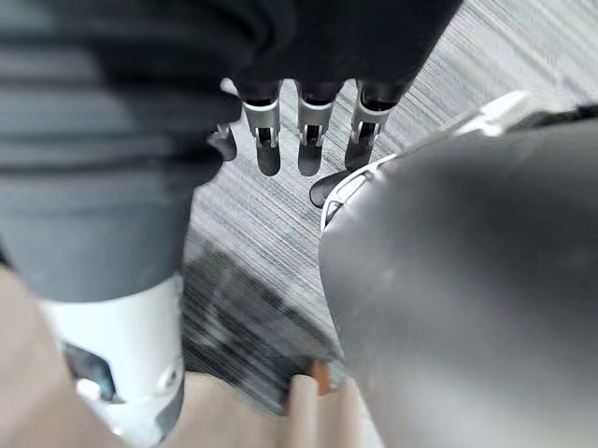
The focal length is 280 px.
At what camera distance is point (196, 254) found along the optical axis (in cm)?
59.7

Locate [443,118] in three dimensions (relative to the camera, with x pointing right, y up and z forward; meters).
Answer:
(0.300, 0.232, 0.557)

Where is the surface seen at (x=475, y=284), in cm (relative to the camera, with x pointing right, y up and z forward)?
(5.4, -1.4, 8.3)

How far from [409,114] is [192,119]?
0.609 meters

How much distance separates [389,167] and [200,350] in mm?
597

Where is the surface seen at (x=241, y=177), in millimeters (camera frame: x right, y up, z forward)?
(-103, 118, 580)

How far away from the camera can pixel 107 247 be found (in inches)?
2.04

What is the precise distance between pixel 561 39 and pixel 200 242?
84.6 centimetres

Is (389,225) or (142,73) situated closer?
(142,73)

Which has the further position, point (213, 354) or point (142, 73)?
point (213, 354)

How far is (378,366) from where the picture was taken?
101mm

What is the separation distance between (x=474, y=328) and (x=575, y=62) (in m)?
0.801

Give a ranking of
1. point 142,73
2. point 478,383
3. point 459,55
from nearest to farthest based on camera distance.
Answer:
point 142,73
point 478,383
point 459,55

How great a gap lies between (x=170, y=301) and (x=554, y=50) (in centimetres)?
83.5

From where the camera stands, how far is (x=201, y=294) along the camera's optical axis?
0.602 m

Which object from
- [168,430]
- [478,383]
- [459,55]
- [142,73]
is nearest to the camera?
[142,73]

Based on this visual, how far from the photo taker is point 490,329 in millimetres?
75

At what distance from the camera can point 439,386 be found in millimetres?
80

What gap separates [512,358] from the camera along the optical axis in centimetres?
6.8

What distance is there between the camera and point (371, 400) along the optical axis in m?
0.103

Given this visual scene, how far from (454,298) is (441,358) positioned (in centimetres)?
1.8

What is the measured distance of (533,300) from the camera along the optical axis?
0.227ft

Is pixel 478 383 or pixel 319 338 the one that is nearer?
pixel 478 383
